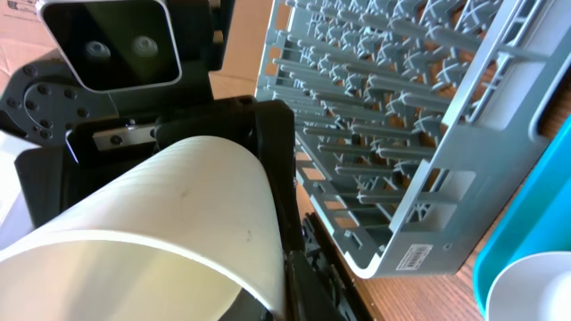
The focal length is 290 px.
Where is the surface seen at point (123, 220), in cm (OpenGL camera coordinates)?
(-3.4, -1.3, -6.0)

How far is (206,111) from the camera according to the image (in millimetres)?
146

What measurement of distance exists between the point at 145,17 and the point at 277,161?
0.261ft

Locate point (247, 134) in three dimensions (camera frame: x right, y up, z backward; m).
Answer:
(-0.018, 0.013, -0.150)

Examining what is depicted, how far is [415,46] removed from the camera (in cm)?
34.3

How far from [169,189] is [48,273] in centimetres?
4.7

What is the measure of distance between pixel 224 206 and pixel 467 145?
195mm

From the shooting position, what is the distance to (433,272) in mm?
277

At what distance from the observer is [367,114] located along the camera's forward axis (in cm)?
37.9

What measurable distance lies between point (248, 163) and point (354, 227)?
24.6 cm

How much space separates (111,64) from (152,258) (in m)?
0.08

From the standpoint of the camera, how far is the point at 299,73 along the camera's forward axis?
515mm

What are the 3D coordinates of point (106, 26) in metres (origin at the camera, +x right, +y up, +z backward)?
(-0.069, 0.052, -0.111)

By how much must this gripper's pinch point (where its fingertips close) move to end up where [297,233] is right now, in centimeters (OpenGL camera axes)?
(0.7, 0.2, -3.3)

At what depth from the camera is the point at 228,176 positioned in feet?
0.30

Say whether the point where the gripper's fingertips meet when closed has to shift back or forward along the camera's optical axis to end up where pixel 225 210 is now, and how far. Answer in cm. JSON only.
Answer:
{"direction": "back", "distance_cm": 1.9}

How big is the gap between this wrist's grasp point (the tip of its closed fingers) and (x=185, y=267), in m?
0.04

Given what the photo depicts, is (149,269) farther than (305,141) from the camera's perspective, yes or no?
No

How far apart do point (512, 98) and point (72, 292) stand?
26.0 cm

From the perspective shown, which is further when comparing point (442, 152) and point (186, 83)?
point (442, 152)

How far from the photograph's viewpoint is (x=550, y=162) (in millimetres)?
207

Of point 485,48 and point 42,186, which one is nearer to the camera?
point 42,186

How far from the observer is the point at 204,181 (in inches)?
3.30

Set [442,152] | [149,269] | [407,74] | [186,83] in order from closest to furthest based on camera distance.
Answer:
[149,269] < [186,83] < [442,152] < [407,74]

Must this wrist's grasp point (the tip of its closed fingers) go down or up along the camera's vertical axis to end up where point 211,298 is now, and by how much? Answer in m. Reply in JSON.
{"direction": "down", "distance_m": 0.017}

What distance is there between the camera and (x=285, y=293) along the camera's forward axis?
0.07 m

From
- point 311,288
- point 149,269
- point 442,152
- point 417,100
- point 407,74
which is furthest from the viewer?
point 407,74
